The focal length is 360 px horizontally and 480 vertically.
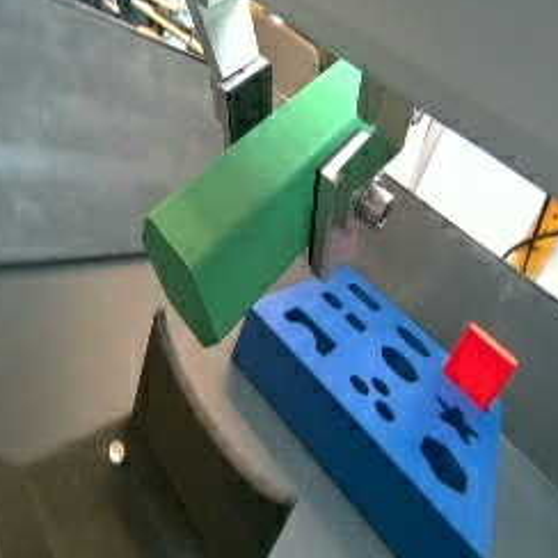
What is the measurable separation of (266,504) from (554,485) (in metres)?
0.46

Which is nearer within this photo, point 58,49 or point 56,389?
point 56,389

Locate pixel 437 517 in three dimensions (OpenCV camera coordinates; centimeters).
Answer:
(11.3, 12.7, 25.2)

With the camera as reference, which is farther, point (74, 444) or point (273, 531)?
point (74, 444)

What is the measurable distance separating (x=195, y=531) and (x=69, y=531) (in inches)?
2.68

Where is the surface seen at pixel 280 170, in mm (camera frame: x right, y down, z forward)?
(0, -25, 110)

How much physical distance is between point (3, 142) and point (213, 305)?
0.31 metres

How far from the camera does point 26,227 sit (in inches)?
11.99

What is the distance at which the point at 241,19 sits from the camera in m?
0.13

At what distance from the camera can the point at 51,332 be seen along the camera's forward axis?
27.1 cm

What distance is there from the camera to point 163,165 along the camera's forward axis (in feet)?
1.41

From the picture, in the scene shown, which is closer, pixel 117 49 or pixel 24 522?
pixel 24 522

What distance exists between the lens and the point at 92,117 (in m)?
0.37

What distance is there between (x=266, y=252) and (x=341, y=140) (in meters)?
0.04

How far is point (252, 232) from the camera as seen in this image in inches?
4.19

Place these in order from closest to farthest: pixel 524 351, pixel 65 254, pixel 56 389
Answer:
pixel 56 389
pixel 65 254
pixel 524 351

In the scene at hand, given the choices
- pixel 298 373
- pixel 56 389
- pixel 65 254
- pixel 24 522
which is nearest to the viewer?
pixel 24 522

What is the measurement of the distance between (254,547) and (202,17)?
7.39 inches

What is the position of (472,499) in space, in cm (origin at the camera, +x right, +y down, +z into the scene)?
(14.9, 12.8, 27.5)

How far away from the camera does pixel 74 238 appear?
13.16 inches

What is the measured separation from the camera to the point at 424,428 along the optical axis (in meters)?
0.31

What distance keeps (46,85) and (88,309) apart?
0.568 ft

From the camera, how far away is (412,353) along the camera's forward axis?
1.348 ft
